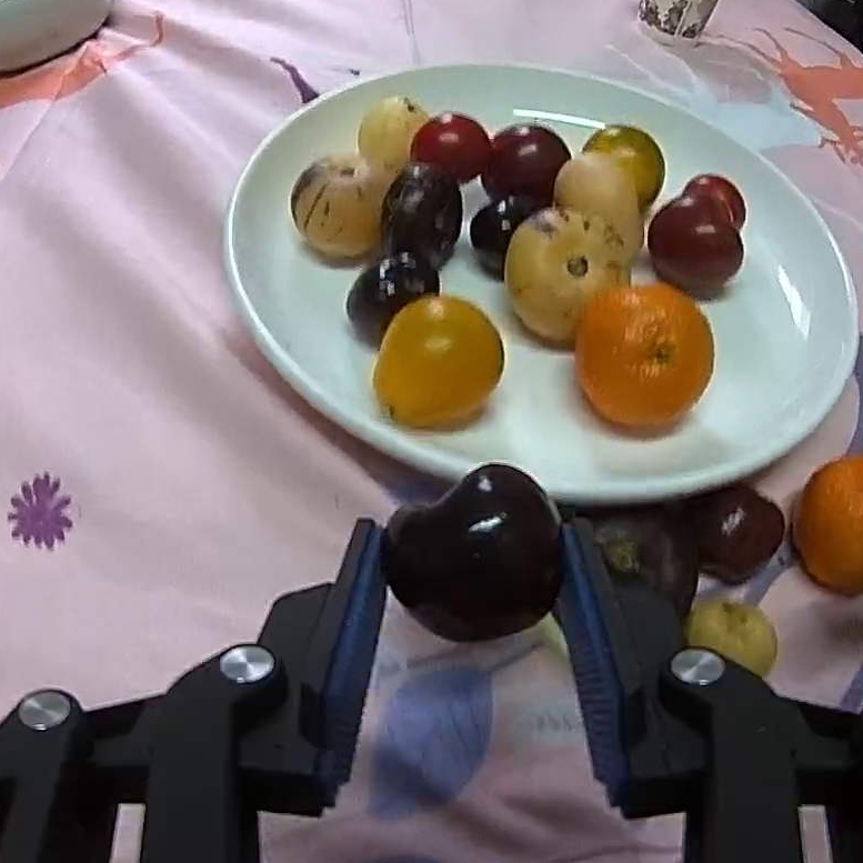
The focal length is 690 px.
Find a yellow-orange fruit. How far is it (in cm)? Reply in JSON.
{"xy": [439, 362], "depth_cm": 20.3}
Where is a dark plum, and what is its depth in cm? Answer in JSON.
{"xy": [475, 553], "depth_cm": 10.8}
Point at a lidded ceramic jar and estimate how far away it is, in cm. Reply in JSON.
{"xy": [31, 3], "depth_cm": 36.0}
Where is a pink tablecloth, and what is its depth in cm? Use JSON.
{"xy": [26, 348], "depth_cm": 23.1}
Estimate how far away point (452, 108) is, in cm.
33.0
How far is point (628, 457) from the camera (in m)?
0.220
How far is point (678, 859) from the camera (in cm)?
14.0
